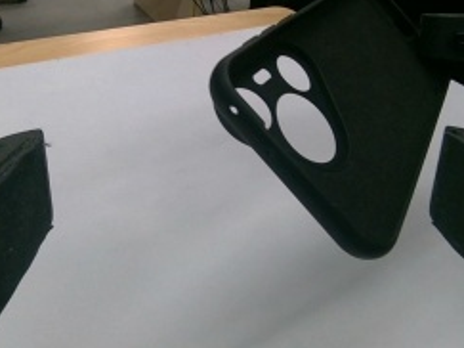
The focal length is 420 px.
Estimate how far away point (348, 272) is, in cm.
25.6
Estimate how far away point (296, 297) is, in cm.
23.9
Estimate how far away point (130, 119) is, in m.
0.360
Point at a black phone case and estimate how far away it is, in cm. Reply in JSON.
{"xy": [375, 92], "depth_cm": 19.4}
